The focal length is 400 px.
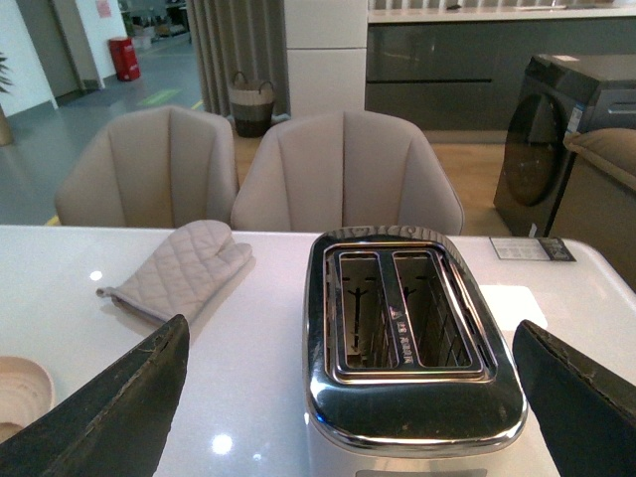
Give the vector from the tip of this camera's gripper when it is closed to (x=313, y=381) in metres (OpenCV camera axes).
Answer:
(-0.011, 0.073, 0.172)

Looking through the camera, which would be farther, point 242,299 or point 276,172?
point 276,172

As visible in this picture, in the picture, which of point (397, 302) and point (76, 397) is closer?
point (76, 397)

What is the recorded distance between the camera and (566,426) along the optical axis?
0.081 metres

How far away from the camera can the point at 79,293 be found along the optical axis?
64.7cm

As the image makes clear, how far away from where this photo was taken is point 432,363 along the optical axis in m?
0.409

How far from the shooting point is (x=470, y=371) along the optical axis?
276 millimetres

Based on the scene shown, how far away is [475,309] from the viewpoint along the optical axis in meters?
0.331

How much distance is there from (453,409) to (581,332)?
1.423ft

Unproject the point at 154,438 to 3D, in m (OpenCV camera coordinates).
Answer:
(-0.034, 0.041, 0.083)

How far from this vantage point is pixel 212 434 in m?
0.440

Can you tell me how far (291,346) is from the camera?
0.549 meters

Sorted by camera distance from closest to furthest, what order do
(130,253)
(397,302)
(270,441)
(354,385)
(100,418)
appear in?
(100,418), (354,385), (397,302), (270,441), (130,253)

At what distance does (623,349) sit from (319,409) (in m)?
0.511

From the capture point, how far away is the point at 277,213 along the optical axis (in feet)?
2.923

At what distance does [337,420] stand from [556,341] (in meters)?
0.186

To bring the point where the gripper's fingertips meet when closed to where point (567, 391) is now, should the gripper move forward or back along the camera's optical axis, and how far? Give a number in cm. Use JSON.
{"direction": "back", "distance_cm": 2.0}

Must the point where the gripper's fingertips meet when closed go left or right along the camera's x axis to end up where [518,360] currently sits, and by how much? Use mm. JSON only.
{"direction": "right", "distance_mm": 42}

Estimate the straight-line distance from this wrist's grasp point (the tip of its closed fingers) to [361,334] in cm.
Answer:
35.8

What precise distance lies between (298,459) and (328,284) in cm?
20.1

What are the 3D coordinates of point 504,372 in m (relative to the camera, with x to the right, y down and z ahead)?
(0.130, 0.090, 0.274)

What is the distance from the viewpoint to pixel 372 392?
0.263m

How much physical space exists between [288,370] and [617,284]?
22.25 inches

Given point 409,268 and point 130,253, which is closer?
point 409,268

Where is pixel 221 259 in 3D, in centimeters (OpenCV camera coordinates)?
(-16.6, 2.9, 67.8)

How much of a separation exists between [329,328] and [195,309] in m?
0.324

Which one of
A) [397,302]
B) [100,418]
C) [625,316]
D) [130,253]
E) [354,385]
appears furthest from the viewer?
[130,253]
